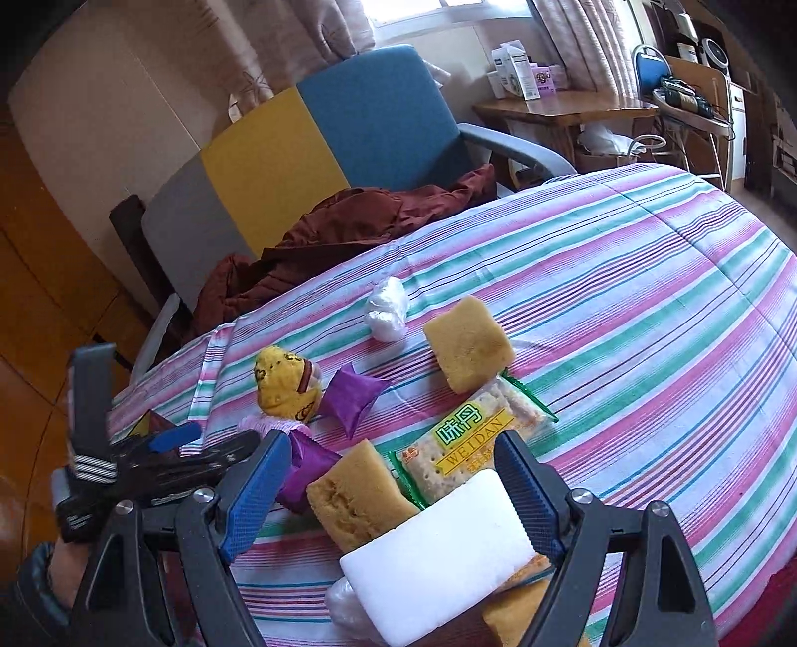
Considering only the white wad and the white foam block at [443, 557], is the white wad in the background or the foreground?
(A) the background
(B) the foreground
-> (A) the background
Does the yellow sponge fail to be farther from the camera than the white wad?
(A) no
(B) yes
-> (B) yes
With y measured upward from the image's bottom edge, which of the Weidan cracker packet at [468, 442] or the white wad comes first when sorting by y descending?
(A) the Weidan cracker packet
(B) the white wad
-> (B) the white wad
